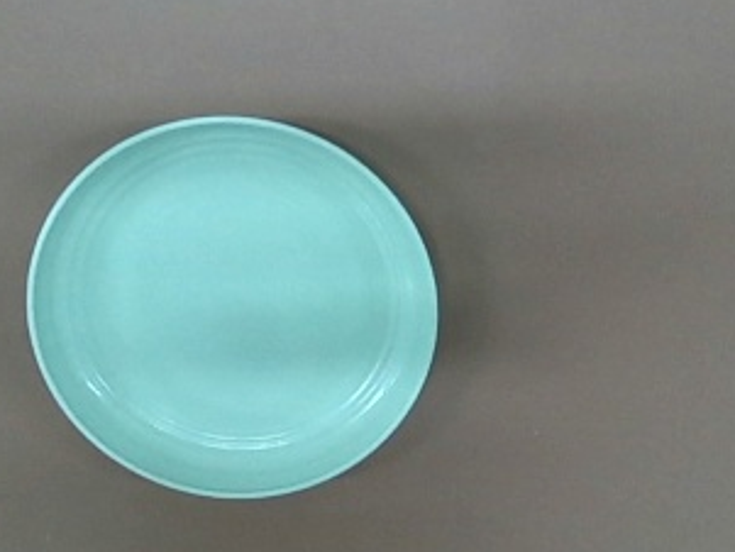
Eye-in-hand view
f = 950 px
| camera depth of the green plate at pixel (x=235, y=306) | 479 mm |
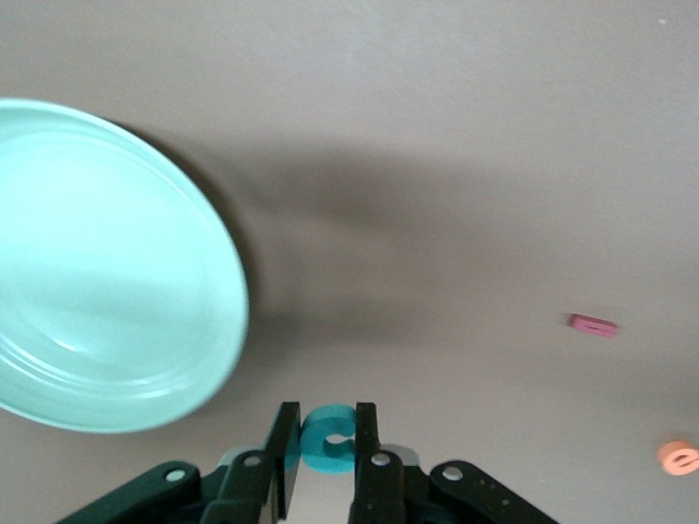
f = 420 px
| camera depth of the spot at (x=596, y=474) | 316 mm |
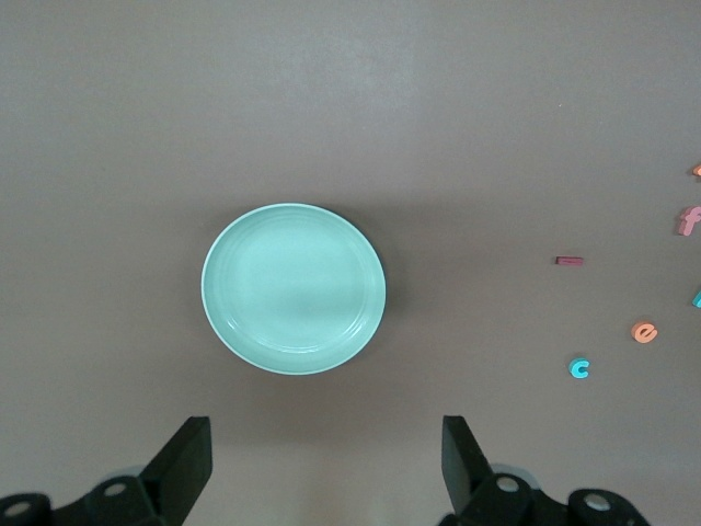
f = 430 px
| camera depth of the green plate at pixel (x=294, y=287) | 477 mm |
